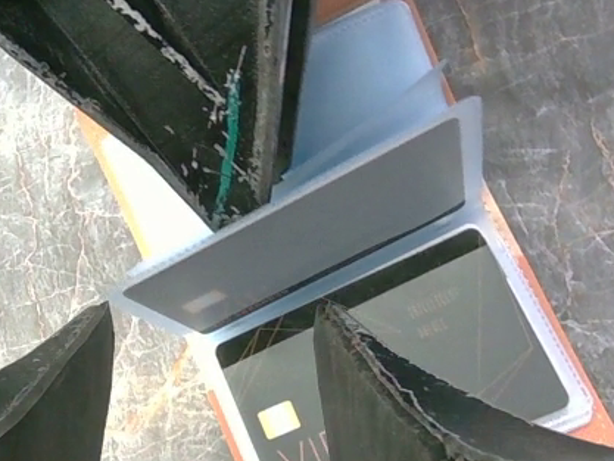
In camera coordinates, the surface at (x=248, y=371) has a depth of 193 millimetres.
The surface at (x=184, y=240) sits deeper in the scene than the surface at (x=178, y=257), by 45 millimetres.
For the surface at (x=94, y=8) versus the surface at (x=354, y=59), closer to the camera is the surface at (x=94, y=8).
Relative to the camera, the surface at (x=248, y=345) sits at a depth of 194 millimetres.
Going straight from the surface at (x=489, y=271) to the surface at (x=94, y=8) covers 127 millimetres.
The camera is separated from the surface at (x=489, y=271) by 188 millimetres.
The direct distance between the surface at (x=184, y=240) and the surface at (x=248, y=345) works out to 37 millimetres.
